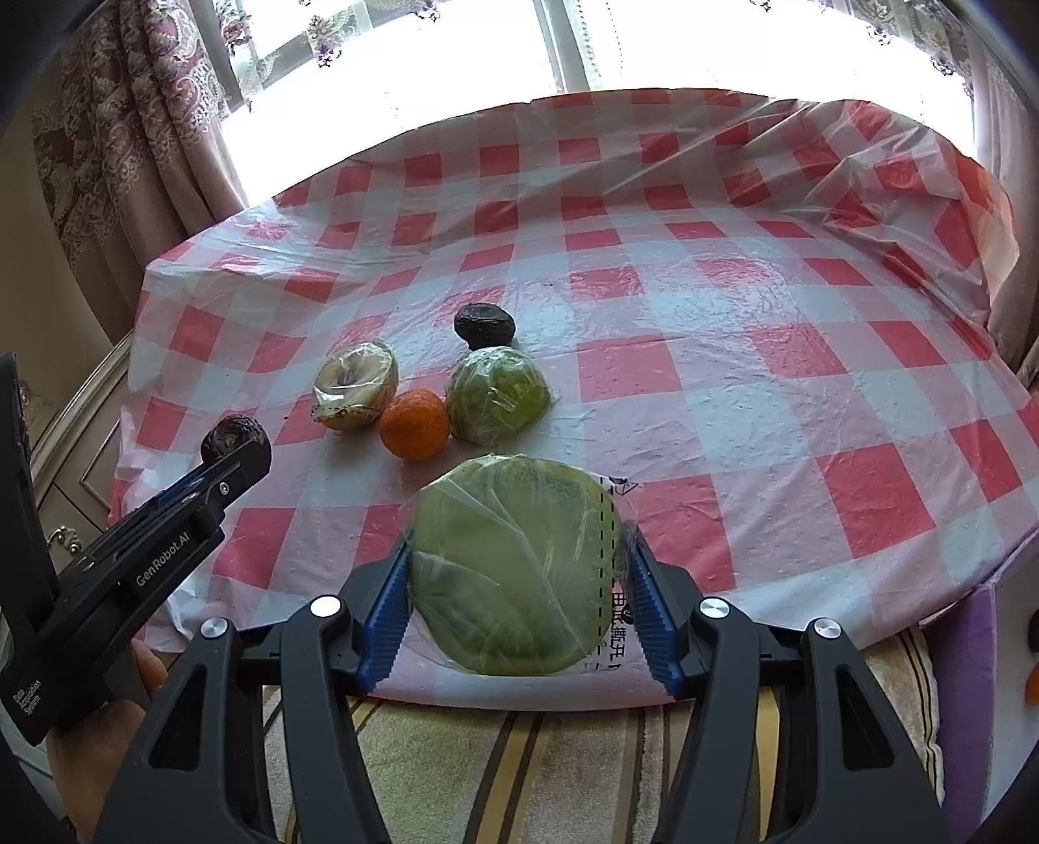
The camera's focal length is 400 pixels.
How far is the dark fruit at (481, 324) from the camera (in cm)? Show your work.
Real size ≈ 3.9 cm
Edge pixels: (455, 329), (513, 320)
Size in the image = √((513 − 455)² + (329 − 320)²) = 59 px
Distance = focal length × real size / size in the image = 400 × 3.9 / 59 = 26.4 cm
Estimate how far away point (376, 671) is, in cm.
6.9
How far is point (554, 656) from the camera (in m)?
0.088
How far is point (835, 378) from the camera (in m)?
0.182
